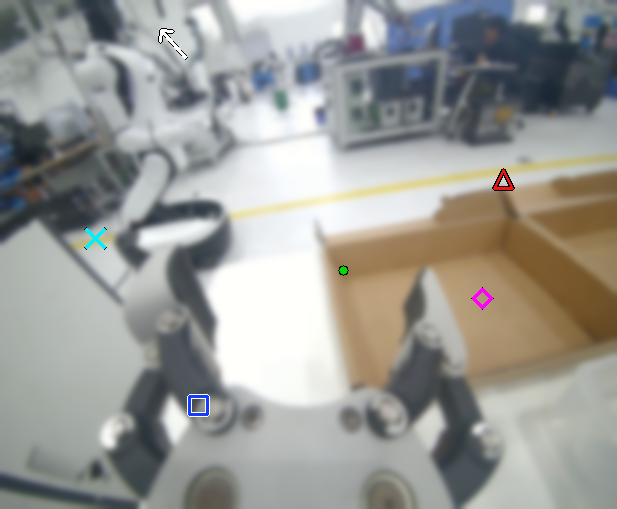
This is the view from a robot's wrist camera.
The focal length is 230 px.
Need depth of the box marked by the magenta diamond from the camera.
Roughly 0.325 m from the viewpoint.

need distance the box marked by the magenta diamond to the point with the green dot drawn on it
They're about 0.207 m apart.

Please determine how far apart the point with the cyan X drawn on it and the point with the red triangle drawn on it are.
Approximately 3.833 m.

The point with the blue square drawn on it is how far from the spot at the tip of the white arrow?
Roughly 6.281 m in a straight line.

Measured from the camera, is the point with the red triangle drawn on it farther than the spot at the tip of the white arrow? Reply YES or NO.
NO

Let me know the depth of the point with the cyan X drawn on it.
It's about 2.257 m away.

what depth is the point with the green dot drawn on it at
Maybe 0.400 m.

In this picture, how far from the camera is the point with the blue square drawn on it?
Roughly 0.061 m.

